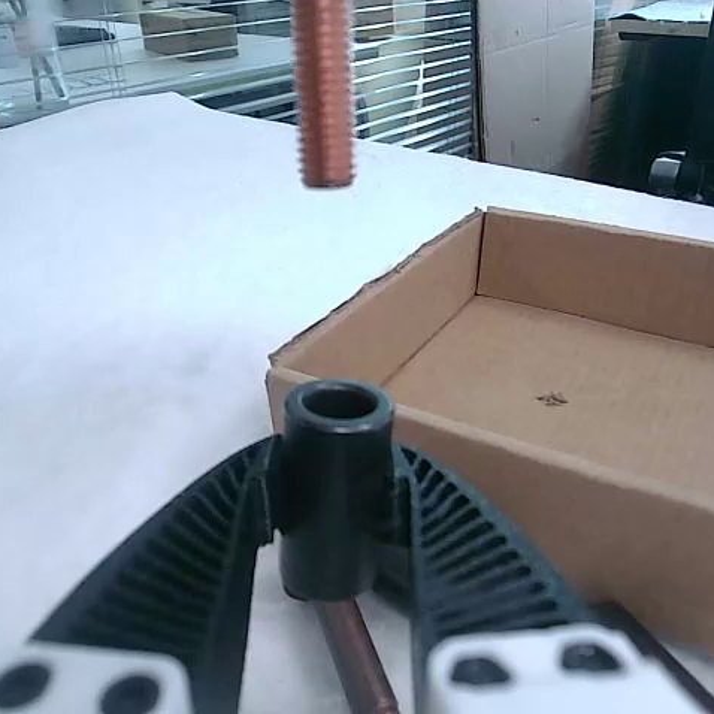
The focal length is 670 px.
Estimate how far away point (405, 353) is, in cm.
25.2
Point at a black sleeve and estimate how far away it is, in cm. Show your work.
Position in the image: (336, 481)
Edge pixels: (330, 380), (330, 601)
Span in pixels = 601 - 380 = 221 px
Physical span ≈ 4.2 cm
Distance = focal length · physical span / span in pixels = 670 · 4.2 / 221 = 12.7 cm
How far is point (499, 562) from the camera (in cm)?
9.4
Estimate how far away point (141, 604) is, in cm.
8.6
